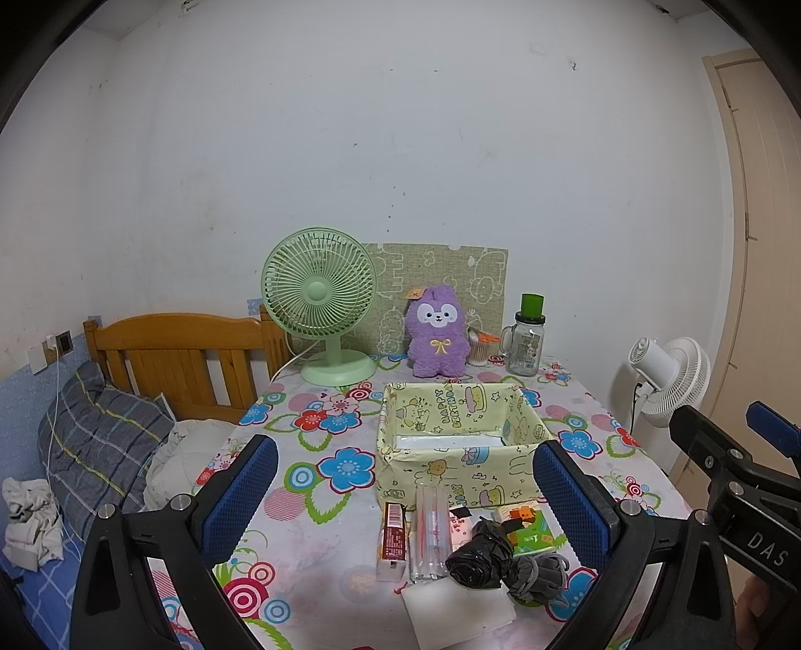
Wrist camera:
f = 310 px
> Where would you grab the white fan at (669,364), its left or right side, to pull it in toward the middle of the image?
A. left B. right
A
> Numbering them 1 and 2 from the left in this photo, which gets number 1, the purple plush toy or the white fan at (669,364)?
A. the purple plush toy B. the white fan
A
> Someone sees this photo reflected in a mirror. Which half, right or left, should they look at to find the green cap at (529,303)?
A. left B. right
A
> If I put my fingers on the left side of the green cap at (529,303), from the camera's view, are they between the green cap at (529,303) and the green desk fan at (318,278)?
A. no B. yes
B
